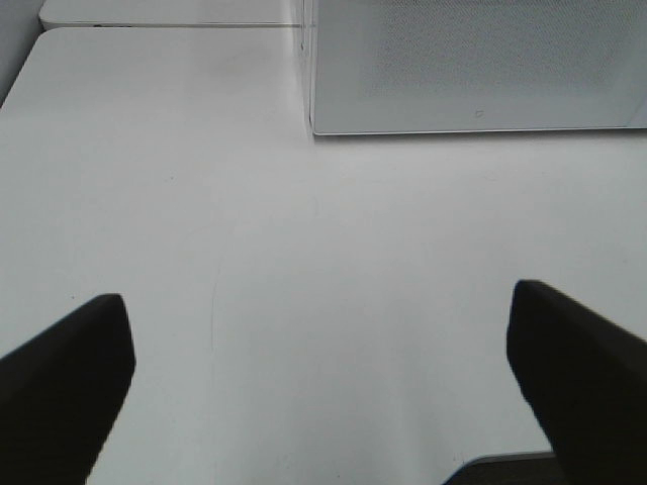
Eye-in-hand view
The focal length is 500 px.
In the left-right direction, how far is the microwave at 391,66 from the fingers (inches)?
3 inches to the right
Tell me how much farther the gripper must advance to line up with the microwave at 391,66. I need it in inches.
about 16 inches
